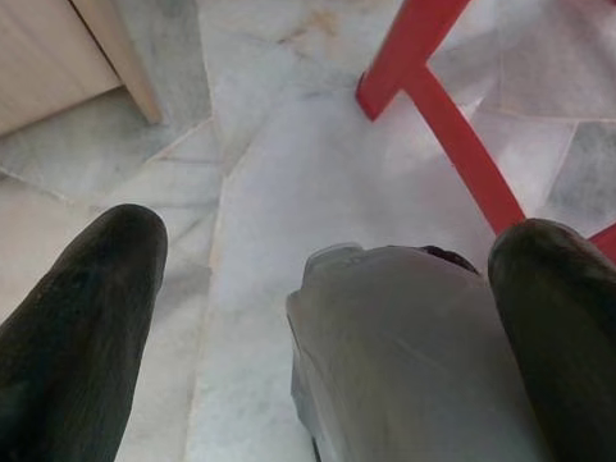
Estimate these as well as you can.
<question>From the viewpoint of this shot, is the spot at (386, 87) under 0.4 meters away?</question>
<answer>Nope</answer>
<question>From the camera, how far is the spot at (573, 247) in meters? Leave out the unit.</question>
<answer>0.084</answer>
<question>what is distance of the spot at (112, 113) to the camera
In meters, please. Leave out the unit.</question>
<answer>0.588</answer>
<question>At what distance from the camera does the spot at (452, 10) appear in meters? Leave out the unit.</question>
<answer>0.387</answer>
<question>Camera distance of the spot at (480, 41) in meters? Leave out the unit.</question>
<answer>0.624</answer>
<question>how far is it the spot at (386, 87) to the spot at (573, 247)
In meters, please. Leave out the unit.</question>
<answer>0.465</answer>
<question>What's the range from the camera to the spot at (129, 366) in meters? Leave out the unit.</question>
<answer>0.078</answer>
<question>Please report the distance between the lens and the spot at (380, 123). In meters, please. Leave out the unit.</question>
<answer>0.591</answer>
